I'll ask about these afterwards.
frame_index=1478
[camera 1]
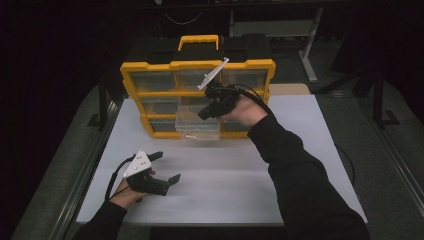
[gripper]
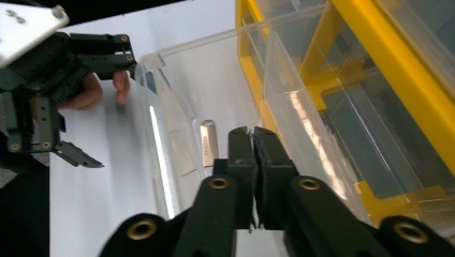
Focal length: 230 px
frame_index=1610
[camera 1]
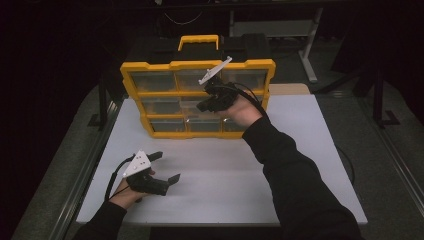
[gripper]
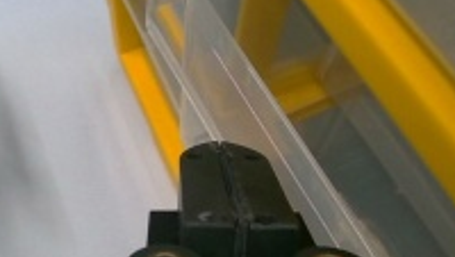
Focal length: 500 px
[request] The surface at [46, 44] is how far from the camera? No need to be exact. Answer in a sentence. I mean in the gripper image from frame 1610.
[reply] From where the picture was taken, the surface at [46, 44] is about 36 cm away.
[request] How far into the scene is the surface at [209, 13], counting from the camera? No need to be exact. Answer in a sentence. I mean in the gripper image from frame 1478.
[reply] From where the picture was taken, the surface at [209, 13] is about 40 cm away.
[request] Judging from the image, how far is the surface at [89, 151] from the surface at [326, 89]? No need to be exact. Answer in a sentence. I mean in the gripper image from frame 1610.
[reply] Between the surface at [89, 151] and the surface at [326, 89], the distance is 17 cm.
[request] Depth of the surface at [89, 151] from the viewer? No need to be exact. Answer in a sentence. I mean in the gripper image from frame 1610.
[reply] The surface at [89, 151] lies at roughly 32 cm from the camera.
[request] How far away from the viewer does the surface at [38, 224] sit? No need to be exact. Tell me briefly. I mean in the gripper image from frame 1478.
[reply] The surface at [38, 224] is at a depth of 32 cm.
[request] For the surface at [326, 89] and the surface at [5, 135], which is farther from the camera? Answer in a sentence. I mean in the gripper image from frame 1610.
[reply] Given the surface at [326, 89] and the surface at [5, 135], the farther one from the lens is the surface at [5, 135].
